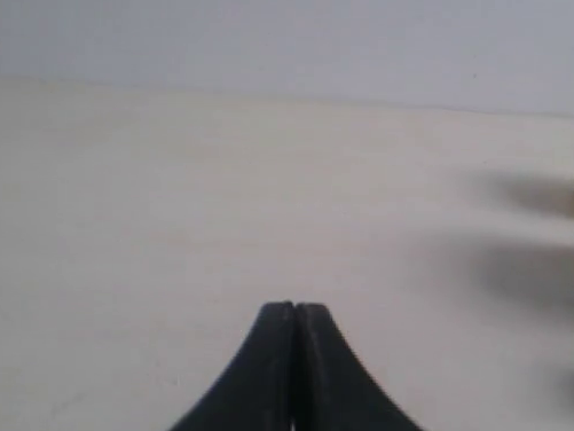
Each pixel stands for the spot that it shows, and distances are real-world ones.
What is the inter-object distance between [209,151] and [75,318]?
0.781 ft

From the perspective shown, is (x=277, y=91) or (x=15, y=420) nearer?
(x=15, y=420)

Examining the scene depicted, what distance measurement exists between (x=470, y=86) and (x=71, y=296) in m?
0.506

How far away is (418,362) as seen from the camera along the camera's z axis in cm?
35.7

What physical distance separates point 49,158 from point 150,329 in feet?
0.815

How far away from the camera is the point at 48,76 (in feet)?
2.205

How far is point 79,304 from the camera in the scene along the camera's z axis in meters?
0.382

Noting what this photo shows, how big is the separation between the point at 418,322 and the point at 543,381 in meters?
0.081

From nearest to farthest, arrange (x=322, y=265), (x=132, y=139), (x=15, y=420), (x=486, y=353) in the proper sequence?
(x=15, y=420), (x=486, y=353), (x=322, y=265), (x=132, y=139)

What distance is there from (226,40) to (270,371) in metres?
0.602

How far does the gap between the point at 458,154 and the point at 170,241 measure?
321 mm

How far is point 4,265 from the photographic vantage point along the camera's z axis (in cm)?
40.9

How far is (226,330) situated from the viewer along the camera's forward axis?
0.369m

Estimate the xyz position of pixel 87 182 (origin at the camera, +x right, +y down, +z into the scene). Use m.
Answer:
(-0.176, -0.029, 0.502)

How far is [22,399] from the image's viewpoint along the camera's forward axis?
1.052 ft

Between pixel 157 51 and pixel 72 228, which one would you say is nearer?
pixel 72 228

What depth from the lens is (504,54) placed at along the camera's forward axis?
64.6 cm

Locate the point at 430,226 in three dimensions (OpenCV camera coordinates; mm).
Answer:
(122, 9, 479)

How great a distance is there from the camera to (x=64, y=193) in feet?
1.595

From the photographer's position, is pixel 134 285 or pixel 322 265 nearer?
pixel 134 285

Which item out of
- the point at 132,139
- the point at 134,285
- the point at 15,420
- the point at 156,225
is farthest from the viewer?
the point at 132,139

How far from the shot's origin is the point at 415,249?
45.1 centimetres

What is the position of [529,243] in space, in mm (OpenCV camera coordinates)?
(200, 23, 467)
